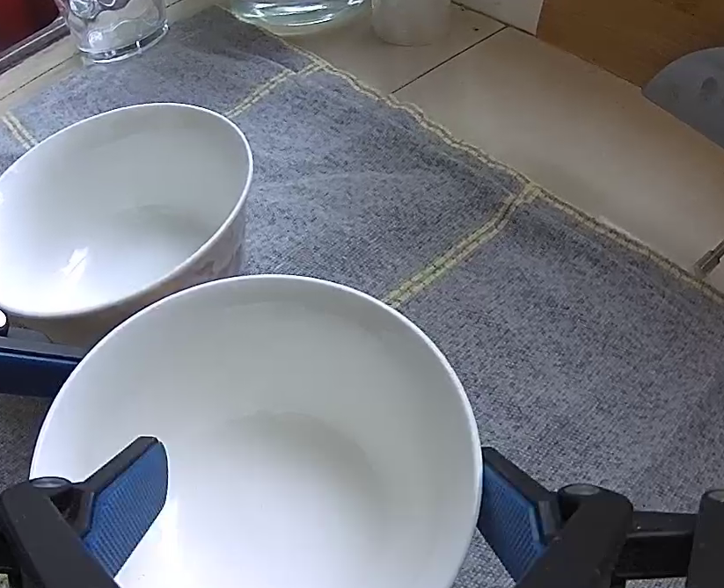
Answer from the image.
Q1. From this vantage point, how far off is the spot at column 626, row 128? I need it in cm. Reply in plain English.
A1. The z-distance from the camera to the spot at column 626, row 128 is 30.9 cm.

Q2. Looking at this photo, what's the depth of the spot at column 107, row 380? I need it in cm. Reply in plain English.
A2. The spot at column 107, row 380 appears at a camera distance of 16.4 cm.

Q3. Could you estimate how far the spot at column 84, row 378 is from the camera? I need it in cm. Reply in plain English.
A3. The spot at column 84, row 378 sits 16.0 cm from the camera.

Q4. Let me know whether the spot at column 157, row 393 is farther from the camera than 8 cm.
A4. yep

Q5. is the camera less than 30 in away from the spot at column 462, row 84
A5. yep

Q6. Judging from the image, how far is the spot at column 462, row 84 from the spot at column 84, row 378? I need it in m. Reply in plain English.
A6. The spot at column 462, row 84 and the spot at column 84, row 378 sit about 0.258 m from each other.

